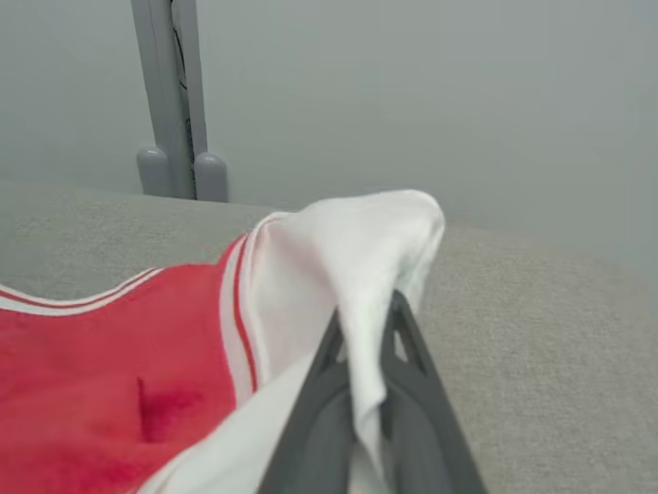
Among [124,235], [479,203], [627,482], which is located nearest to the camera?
[627,482]

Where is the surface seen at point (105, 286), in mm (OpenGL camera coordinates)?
(-117, -21, -256)

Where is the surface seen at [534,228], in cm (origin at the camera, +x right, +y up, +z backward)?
(28.7, 2.7, -62.7)

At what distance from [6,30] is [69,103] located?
0.289 feet

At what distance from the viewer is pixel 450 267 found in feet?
0.993

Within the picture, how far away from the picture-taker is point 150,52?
53.5cm

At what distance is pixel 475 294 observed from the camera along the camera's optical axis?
0.282 metres

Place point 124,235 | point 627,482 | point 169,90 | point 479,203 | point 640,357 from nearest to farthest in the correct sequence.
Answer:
point 627,482 → point 640,357 → point 124,235 → point 169,90 → point 479,203

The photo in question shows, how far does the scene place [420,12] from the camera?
48.1cm

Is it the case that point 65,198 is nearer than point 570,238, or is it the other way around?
point 65,198

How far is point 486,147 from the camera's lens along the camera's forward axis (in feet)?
1.848

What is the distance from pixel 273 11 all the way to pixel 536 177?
365mm

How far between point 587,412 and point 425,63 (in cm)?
40.8

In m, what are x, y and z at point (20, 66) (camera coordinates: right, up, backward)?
(-0.339, 0.198, -0.553)

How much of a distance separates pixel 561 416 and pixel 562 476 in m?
0.033

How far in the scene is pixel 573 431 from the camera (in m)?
0.210

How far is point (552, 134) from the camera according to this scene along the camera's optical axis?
54.3cm

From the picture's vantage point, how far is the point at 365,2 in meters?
0.481

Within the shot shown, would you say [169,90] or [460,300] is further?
[169,90]

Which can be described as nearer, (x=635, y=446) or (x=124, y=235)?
(x=635, y=446)

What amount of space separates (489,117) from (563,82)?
8.7cm

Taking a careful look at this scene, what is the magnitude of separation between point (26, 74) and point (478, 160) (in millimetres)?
530

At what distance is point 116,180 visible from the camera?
2.085ft
